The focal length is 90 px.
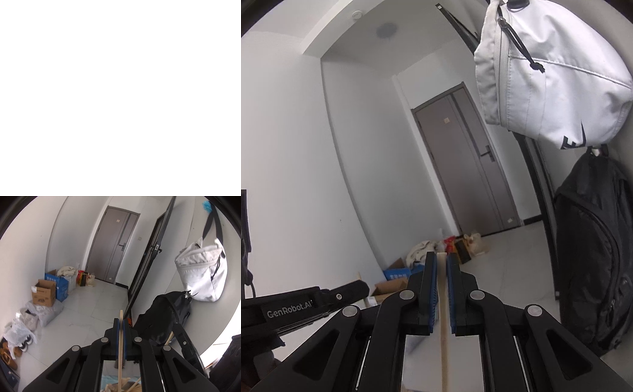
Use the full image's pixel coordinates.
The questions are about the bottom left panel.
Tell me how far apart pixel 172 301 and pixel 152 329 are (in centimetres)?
15.7

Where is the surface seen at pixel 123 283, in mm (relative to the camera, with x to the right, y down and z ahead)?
(87, -406, 2353)

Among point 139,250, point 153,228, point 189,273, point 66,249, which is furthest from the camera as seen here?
point 139,250

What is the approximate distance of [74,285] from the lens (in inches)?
52.65

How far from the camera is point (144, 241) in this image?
1.81 metres

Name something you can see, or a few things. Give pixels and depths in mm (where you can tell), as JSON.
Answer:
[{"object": "grey door", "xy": [114, 246], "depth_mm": 1924}, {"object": "thin wooden utensil handle", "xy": [120, 354]}, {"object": "white bag", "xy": [203, 276]}, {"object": "black backpack", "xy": [165, 316], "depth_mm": 369}]

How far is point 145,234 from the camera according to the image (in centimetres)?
172.0

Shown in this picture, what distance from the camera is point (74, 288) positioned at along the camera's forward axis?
1.41 meters

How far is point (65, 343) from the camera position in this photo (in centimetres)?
65.3

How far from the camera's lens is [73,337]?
0.75 meters

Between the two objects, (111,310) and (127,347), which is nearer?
(127,347)

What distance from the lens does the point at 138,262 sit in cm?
206.5

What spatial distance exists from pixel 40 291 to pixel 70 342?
0.57 metres

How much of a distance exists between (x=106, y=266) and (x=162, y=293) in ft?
5.86

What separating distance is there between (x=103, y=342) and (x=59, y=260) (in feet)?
4.80

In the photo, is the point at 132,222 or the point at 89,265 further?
the point at 89,265

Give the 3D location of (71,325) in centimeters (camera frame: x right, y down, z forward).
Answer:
(-50.8, 27.5, 85.8)

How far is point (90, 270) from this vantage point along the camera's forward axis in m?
2.22
